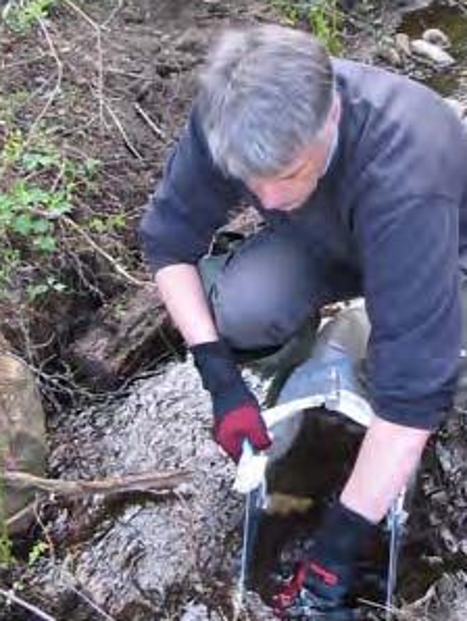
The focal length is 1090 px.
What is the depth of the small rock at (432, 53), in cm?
507.0
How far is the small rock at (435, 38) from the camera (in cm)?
524.6
